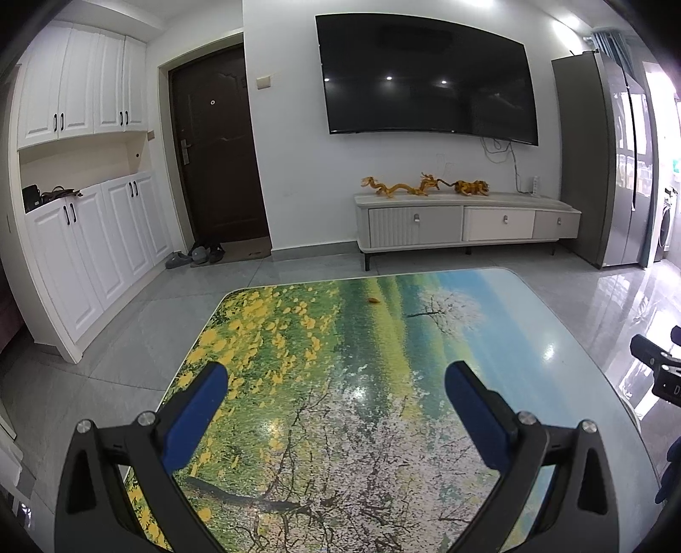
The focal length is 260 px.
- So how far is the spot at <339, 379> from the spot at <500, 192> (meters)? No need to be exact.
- That's roughly 1.9 m.
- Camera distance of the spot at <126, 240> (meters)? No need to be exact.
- I'd say 1.5 m.
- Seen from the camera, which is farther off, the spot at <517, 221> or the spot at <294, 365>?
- The spot at <517, 221> is the more distant one.
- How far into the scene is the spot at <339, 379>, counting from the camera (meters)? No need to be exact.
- Somewhere near 0.3 m.
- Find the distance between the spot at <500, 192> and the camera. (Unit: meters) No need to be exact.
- Estimated at 1.6 m.
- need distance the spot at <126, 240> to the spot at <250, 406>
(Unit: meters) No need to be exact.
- They're about 2.0 m apart.
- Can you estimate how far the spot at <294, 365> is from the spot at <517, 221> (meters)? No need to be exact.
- I get 1.7 m.
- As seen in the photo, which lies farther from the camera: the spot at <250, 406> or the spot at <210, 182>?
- My answer is the spot at <210, 182>.
